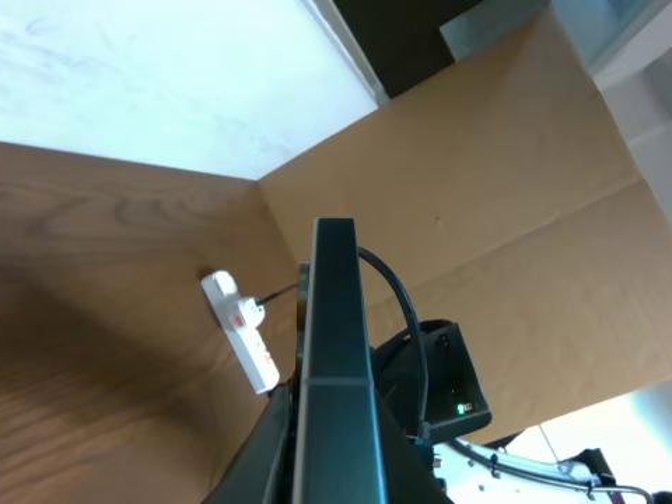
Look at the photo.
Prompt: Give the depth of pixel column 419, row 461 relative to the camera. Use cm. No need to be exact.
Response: 6

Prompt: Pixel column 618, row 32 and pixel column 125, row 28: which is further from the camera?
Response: pixel column 618, row 32

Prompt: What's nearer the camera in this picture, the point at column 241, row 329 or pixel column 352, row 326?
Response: pixel column 352, row 326

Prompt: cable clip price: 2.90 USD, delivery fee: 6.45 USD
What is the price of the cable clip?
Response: The cable clip costs 2.90 USD.

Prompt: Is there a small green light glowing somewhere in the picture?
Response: Yes, there is.

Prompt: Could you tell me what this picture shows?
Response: A dark gripper part points over a brown wood-grain surface towards a white strip with a plug in it, with tan panels and black cables to the right.

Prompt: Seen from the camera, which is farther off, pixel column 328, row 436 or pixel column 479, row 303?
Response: pixel column 479, row 303

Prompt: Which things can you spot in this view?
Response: There is a white power strip with a plug in it, a brown wood-grain surface, tan cardboard-like panels, black cables and a dark gripper part.

